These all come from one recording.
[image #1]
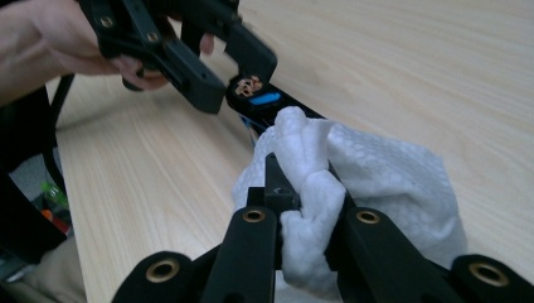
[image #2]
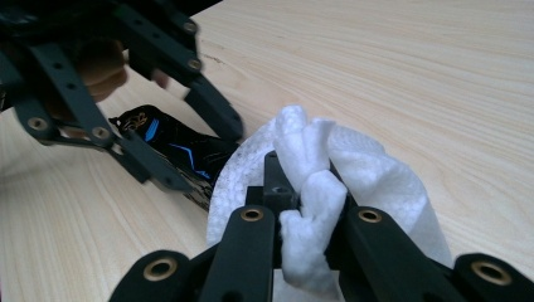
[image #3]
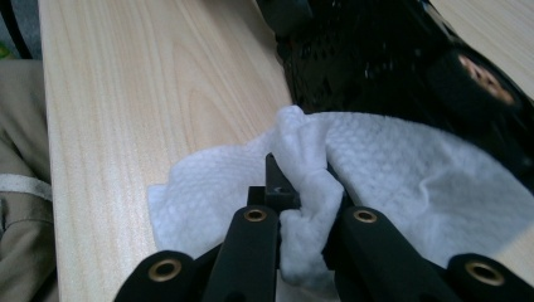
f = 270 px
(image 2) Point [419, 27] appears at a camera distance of 300 millimeters.
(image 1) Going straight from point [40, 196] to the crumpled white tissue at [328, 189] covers 1373 millimeters.
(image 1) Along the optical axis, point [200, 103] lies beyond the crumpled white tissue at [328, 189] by 74 millimeters.
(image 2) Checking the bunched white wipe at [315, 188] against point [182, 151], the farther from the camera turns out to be point [182, 151].
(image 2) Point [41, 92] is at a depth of 119 millimeters.
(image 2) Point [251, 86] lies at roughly 288 millimeters from the camera.
